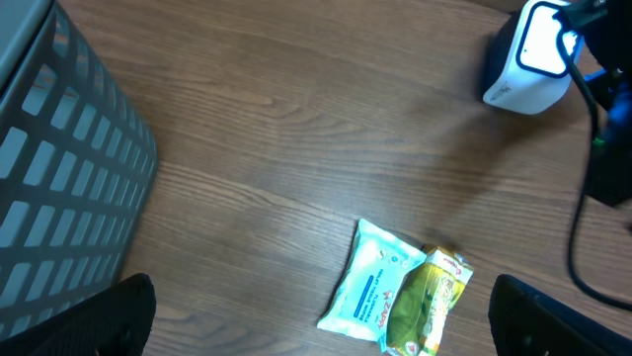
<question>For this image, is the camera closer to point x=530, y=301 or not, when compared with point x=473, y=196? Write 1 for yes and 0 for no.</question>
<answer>1</answer>
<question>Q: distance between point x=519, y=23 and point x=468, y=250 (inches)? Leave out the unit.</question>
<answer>11.7</answer>
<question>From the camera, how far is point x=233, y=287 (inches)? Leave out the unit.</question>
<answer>14.8</answer>
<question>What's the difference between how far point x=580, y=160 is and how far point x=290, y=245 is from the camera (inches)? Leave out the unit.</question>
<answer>2.4</answer>
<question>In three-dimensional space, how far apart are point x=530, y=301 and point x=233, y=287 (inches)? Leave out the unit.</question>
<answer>13.8</answer>
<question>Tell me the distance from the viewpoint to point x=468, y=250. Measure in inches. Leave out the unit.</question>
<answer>16.2</answer>
